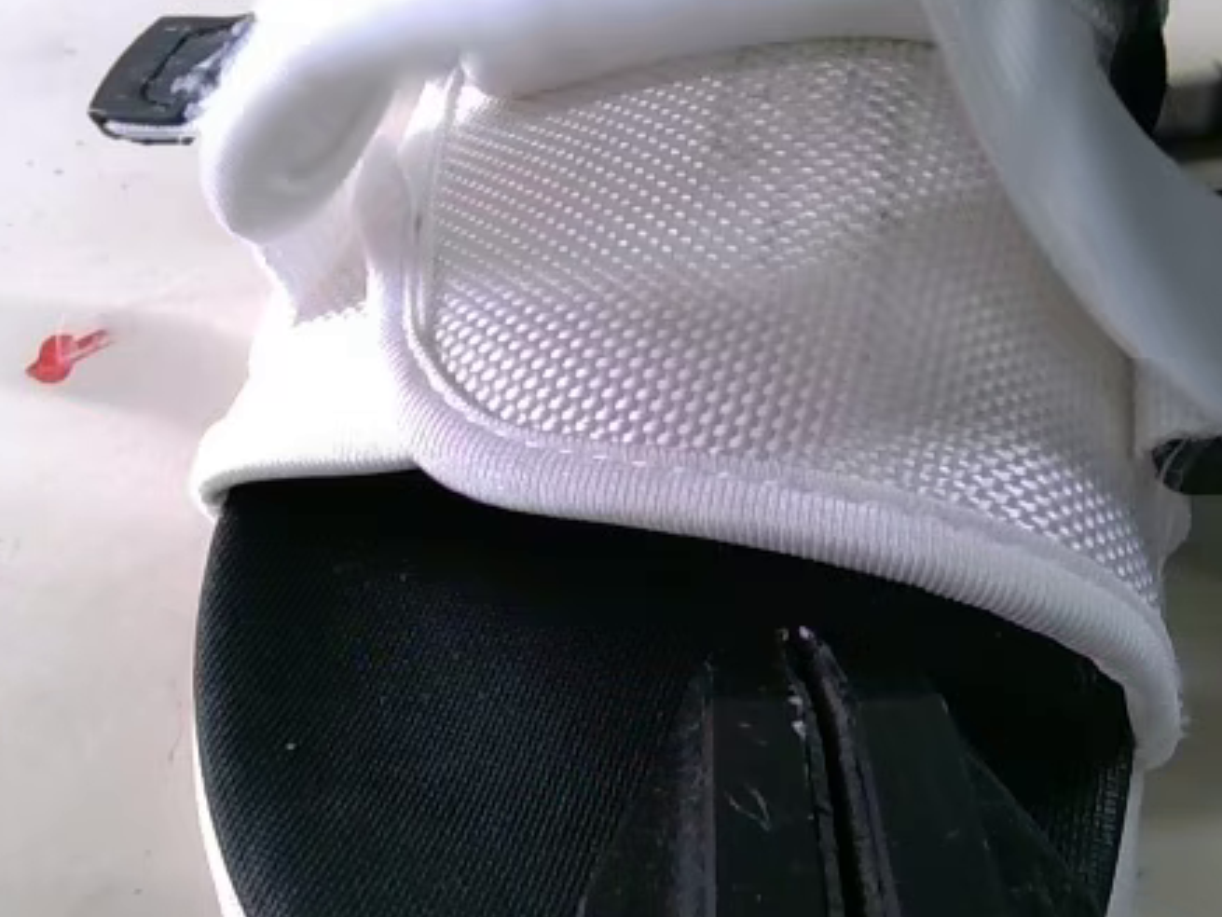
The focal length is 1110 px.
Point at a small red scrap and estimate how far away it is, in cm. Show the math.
Location: (68, 348)
Endpoints: (31, 378), (88, 330)
Size in the image = sqrt((88 - 31)^2 + (378 - 330)^2) = 75 px
Actual size: about 1.2 cm
Depth = focal length * actual size / size in the image = 1110 * 1.2 / 75 = 17.8 cm
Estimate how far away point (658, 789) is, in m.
0.070
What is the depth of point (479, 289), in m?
0.095
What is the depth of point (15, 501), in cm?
14.4
